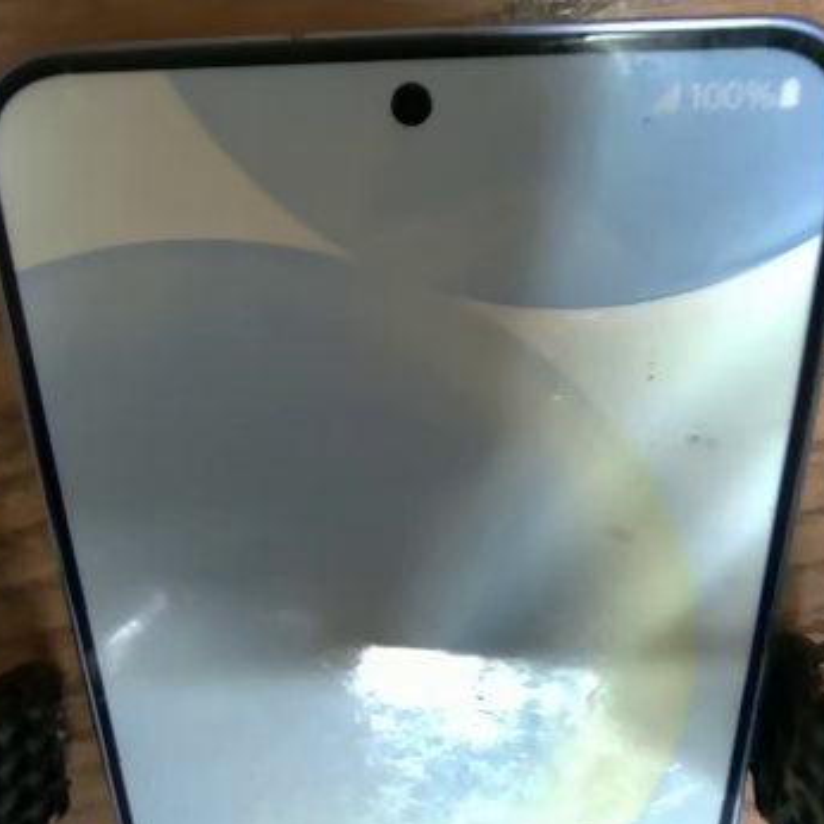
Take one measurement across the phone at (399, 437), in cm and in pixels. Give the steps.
Physical span ≈ 7.5 cm
Opposite edges: (34, 437), (808, 437)
Span in the image = 808 - 34 = 774 px
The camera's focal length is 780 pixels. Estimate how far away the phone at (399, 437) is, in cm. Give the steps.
Depth = focal length * physical span / span in the image = 780 * 7.5 / 774 = 7.6 cm
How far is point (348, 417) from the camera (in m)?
0.074
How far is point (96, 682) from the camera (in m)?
0.086
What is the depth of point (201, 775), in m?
0.091
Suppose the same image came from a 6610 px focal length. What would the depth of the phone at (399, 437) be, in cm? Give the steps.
Depth = focal length * physical span / span in the image = 6610 * 7.5 / 774 = 64.1 cm
